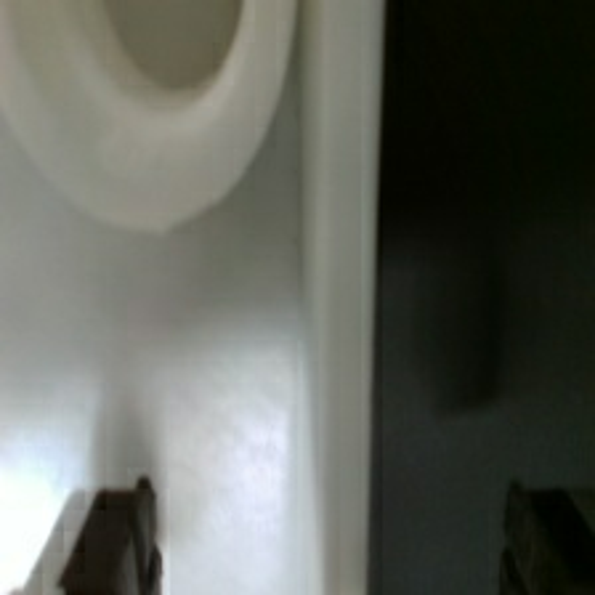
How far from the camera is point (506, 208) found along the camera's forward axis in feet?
0.29

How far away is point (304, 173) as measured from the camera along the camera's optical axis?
80 millimetres

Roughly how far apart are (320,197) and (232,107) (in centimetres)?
1.8

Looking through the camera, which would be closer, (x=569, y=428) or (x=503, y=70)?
(x=503, y=70)

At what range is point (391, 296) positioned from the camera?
3.51 inches

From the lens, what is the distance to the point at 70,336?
82 millimetres

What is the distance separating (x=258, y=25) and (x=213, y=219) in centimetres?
2.2

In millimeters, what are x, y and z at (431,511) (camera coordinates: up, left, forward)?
(-30, -32, 103)

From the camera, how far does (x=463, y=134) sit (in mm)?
83

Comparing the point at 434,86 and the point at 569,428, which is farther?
the point at 569,428

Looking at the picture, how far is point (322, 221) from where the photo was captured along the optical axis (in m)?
0.08

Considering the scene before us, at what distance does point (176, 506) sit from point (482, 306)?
0.07 metres

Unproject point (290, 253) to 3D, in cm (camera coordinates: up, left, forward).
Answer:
(0.4, 0.2, 8.3)

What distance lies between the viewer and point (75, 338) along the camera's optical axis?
82mm

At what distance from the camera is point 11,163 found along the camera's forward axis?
7.2 cm

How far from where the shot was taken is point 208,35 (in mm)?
72

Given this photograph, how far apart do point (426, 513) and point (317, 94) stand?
65 mm

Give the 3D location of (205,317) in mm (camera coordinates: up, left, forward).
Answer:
(-3, 19, 84)

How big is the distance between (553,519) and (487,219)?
3.5 centimetres

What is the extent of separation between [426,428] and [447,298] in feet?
0.06

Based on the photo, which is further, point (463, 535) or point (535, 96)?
point (463, 535)
